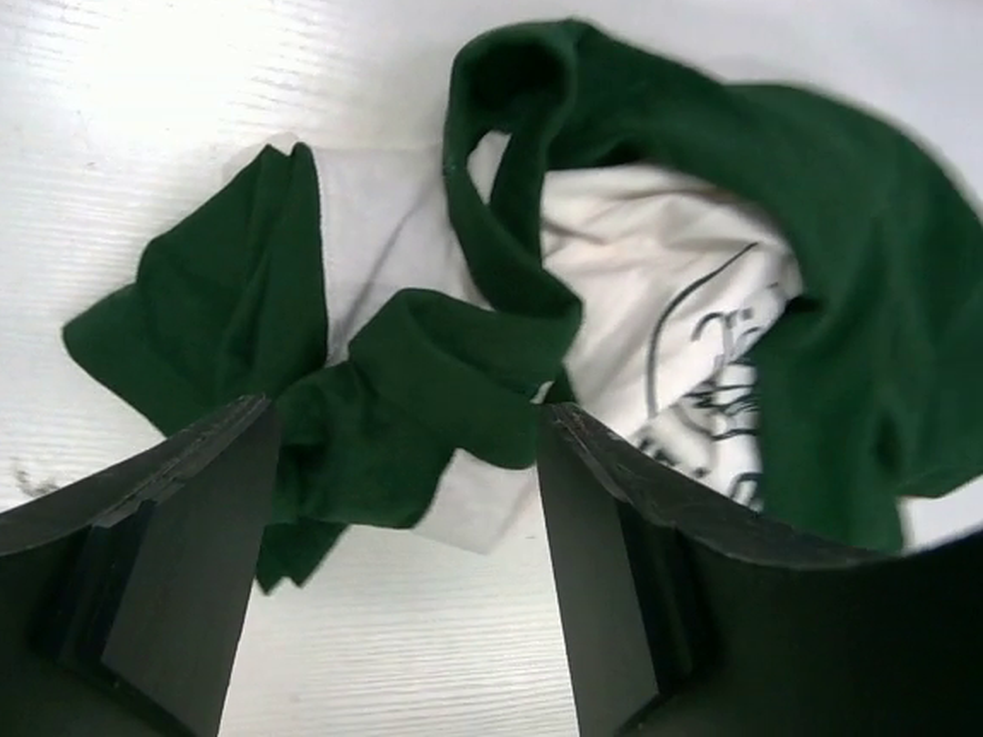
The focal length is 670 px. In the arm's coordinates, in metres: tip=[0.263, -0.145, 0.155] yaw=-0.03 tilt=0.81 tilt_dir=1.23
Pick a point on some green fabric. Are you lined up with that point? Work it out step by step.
Green fabric: at (871, 365)
Spot straight below the gripper: (344, 362)
Error right in the image ≈ 0.191 m
Error up in the image ≈ -0.005 m
Image right, in the arm's axes = (cos(yaw), sin(yaw)) = (cos(-0.03), sin(-0.03)) = (1.000, -0.030)
Image up, in the arm's axes = (-sin(yaw), cos(yaw)) = (0.030, 1.000)
Move = error right × image right + error up × image up = 0.191 × (1.000, -0.030) + (-0.005) × (0.030, 1.000) = (0.191, -0.011) m
New position = tip + move = (0.263, -0.145) + (0.191, -0.011) = (0.454, -0.156) m
Length of the move = √(0.191² + (-0.011)²) = 0.191 m
Lined up (within 0.02 m)? 0.191 ≥ 0.02, so no
